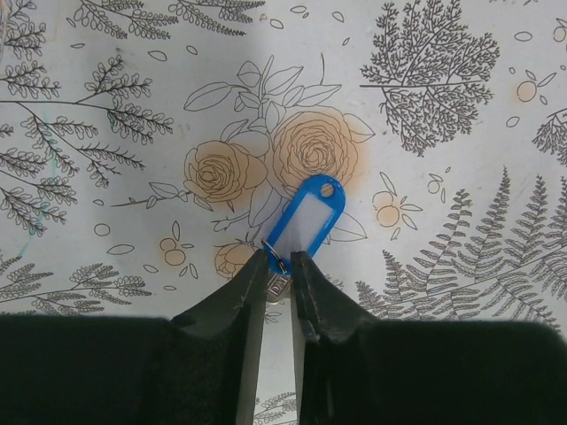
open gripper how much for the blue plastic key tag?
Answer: 0.9 inches
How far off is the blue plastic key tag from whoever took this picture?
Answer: 6.0 inches
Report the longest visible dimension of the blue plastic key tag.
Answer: 1.9 inches
